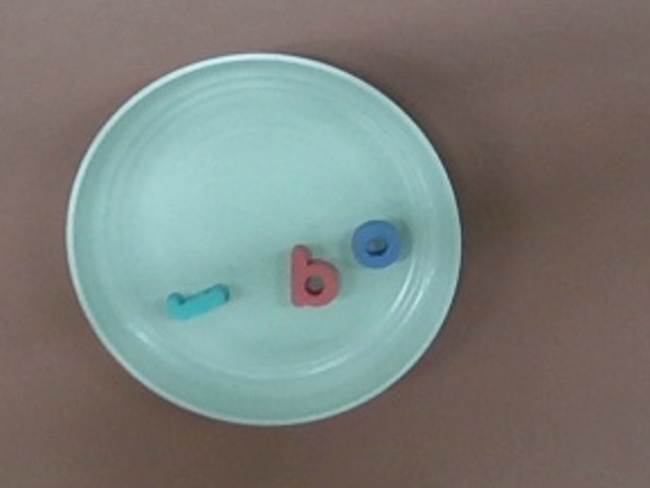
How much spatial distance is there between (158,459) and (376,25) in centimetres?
27.3

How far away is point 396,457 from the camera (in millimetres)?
505

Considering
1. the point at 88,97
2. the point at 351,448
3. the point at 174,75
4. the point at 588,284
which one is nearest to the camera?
the point at 174,75

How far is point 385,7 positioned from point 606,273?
183mm

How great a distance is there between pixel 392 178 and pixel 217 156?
3.54 inches

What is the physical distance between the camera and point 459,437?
1.642 feet

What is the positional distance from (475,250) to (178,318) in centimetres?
16.2

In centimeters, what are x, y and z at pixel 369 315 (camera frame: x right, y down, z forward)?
(2.3, 3.8, 46.4)

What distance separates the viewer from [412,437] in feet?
1.642

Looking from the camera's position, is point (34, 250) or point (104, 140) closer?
point (104, 140)

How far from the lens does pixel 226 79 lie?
424 mm

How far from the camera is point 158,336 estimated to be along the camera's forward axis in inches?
18.53

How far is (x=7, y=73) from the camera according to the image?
431 millimetres

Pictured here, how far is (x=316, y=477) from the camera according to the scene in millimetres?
508

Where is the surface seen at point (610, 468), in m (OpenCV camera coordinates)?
(0.164, 0.130, 0.507)

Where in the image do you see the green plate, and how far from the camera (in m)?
(228, 158), 0.444 m

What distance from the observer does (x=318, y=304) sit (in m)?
0.463

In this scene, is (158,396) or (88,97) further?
(158,396)
